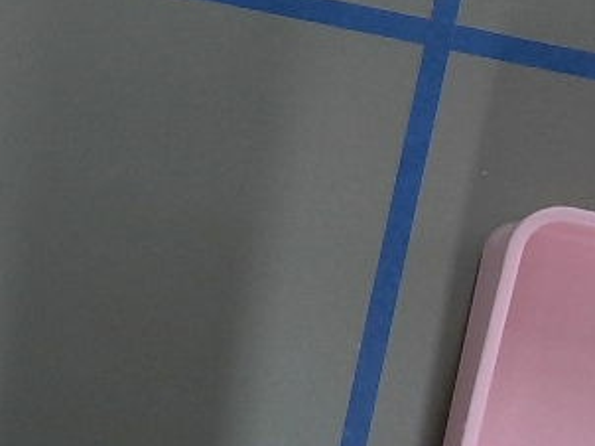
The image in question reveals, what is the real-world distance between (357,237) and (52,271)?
0.392ft

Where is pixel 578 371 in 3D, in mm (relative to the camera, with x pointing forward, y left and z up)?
(348, -108, -57)

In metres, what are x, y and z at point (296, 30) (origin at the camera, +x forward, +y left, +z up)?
(0.350, 0.000, 0.074)

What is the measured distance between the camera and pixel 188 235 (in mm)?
358

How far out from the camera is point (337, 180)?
352 millimetres

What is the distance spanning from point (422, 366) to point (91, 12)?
0.188 metres

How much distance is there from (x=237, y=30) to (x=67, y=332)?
0.135m

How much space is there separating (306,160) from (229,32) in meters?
0.058

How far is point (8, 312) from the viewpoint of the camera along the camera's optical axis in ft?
1.195

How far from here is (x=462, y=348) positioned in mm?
353

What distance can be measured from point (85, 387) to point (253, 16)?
15.8 cm

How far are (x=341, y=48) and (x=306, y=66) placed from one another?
0.050 feet

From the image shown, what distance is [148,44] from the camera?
1.161 feet

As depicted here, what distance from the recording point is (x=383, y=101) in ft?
1.146

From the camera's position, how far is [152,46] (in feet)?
1.161

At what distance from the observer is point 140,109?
1.167 ft

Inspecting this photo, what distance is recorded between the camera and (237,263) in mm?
357

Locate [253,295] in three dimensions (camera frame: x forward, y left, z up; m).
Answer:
(0.358, 0.017, -0.028)
